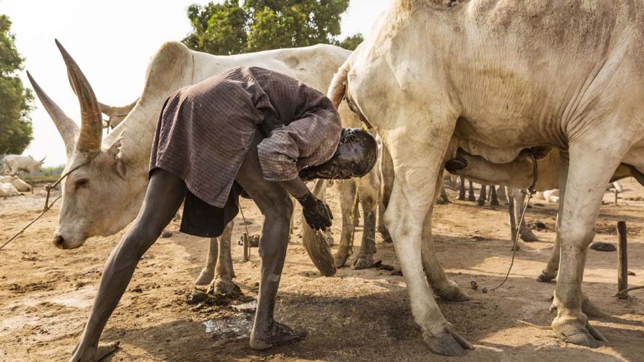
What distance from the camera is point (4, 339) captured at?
386 centimetres

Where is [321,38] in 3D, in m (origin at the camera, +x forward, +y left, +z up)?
(18.16, 0.03, 4.83)

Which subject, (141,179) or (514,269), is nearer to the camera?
(141,179)

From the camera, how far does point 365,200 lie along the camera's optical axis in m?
6.50

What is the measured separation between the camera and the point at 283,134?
9.57 ft

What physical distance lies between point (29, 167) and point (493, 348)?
2622 cm

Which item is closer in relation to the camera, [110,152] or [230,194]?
[230,194]

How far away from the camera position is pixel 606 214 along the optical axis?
34.5 feet

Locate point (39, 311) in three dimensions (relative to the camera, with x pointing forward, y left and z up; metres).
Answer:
(4.55, 2.41, -1.11)

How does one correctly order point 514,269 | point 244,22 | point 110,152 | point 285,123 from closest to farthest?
point 285,123 → point 110,152 → point 514,269 → point 244,22

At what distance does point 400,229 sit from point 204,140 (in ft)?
4.97

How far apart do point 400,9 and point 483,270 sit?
3209 millimetres

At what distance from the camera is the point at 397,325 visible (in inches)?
152

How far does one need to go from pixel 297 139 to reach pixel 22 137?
27974mm

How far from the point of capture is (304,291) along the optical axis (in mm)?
4832

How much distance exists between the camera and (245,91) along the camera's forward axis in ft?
10.1

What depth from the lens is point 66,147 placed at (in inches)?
187

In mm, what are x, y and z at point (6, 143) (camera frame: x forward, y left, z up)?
(25797, 15260, 1797)

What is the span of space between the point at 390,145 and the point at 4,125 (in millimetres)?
24788

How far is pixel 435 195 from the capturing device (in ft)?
14.9

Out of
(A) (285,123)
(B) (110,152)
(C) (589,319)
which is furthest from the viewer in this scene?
(B) (110,152)

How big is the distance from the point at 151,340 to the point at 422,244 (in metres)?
2.26
